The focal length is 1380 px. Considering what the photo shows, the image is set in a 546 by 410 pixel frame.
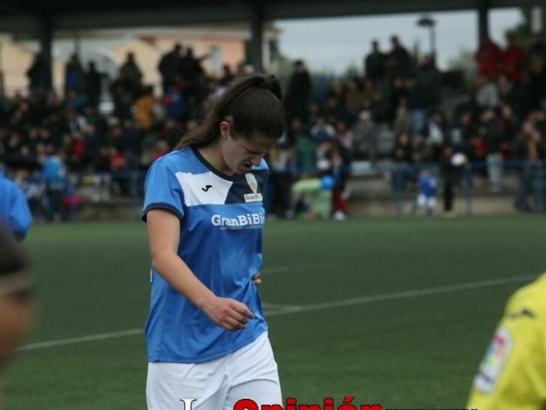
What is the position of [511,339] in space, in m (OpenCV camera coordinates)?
(0.46, 0.26, 2.66)

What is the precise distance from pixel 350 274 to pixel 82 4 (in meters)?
24.7

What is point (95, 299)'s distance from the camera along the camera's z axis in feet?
53.0

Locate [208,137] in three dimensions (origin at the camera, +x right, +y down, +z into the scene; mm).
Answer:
(-240, -251, 5135)

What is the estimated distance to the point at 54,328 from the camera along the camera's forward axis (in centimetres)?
1357

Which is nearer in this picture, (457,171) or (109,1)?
(457,171)

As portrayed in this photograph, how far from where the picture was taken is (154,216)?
16.3 feet

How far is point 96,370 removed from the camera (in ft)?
35.8

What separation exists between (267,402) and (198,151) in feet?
3.19

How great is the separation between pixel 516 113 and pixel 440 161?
7.73 feet

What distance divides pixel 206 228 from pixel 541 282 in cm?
242

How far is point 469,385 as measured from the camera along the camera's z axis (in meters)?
9.58

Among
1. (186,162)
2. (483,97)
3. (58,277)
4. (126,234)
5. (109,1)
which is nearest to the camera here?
(186,162)

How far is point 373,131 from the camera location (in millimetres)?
34356

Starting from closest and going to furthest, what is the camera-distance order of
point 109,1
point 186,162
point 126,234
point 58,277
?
point 186,162, point 58,277, point 126,234, point 109,1

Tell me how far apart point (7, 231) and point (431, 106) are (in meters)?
33.0

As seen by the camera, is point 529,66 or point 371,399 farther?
point 529,66

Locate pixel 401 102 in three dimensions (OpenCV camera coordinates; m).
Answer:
(3.27, -2.62, 35.35)

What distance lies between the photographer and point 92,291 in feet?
56.0

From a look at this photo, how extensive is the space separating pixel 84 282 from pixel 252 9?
2239 centimetres

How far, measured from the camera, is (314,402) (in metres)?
9.26

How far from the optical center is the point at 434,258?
67.2 ft

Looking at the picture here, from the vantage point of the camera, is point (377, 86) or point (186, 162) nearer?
point (186, 162)
